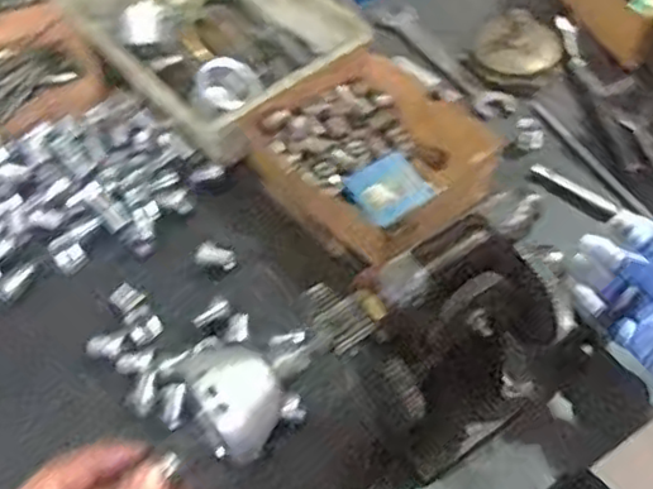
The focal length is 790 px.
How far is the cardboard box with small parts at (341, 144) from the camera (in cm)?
62.9
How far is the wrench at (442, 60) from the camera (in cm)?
72.3
